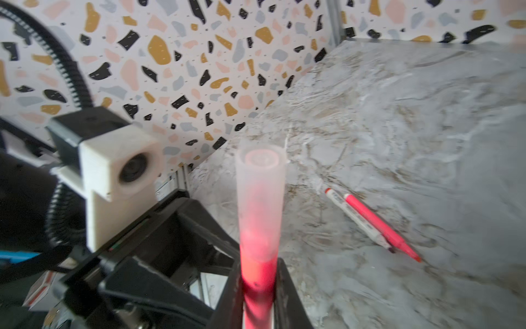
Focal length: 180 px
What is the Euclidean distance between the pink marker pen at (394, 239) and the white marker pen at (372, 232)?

27 mm.

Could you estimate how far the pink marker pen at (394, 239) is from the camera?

254 mm.

